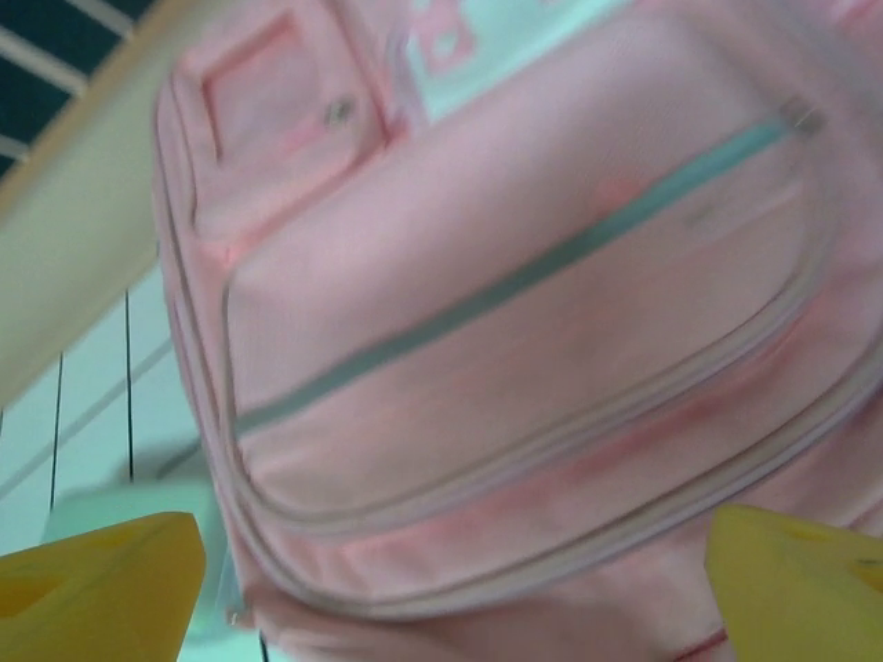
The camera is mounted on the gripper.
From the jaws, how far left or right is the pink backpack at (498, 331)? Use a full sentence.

For the fingers to line up with the pink backpack, the hand should shift 1.7 cm to the right.

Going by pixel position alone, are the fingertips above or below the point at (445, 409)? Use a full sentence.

The fingertips appear below the point at (445, 409) in the 2D image.

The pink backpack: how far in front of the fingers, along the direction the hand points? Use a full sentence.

Ignoring sideways offset, the pink backpack is ahead of the fingertips along the tool axis by 9.6 cm.

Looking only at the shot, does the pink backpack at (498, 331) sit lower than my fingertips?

No.

